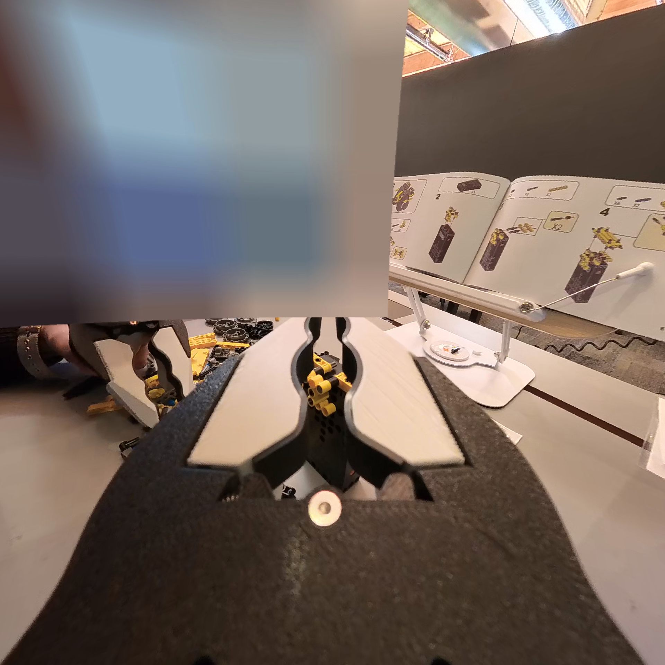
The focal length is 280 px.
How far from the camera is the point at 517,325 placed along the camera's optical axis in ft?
8.285

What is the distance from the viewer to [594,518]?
238 millimetres

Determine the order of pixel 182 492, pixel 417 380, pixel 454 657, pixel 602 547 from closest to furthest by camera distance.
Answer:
pixel 454 657, pixel 182 492, pixel 417 380, pixel 602 547

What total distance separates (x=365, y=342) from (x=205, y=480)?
66 mm

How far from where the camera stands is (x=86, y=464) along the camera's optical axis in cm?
24.1

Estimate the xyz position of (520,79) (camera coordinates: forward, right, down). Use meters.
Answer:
(0.324, 0.218, -0.294)

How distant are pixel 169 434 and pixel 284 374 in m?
0.034

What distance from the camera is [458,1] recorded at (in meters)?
2.749

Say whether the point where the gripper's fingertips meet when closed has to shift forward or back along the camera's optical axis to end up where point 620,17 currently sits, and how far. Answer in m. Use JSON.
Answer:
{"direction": "forward", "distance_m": 0.117}

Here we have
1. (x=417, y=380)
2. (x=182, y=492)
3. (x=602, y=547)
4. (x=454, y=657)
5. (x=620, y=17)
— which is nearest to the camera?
(x=454, y=657)

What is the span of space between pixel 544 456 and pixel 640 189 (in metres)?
0.267

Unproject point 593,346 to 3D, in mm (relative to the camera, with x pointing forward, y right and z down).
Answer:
(2343, 2189, 115)

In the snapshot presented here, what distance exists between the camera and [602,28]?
0.278m

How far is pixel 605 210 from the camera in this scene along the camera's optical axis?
26.1 cm

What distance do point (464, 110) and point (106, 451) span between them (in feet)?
1.835

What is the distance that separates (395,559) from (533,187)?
37.6cm

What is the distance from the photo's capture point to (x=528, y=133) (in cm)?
31.2

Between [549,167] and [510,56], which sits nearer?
[549,167]

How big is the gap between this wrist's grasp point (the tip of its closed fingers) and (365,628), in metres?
0.127

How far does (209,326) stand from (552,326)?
48.3cm

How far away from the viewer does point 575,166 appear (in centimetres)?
28.1

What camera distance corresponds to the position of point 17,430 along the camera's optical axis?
0.867 ft

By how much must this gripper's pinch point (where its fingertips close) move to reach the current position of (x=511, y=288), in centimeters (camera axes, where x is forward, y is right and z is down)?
(14.7, 19.2, -3.3)

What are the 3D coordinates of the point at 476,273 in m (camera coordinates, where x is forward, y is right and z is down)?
(0.327, 0.168, -0.070)

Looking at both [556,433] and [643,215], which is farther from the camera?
[556,433]

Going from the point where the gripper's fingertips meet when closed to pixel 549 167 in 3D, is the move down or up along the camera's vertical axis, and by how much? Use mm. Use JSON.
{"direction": "up", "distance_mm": 160}

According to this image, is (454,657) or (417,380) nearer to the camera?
(454,657)
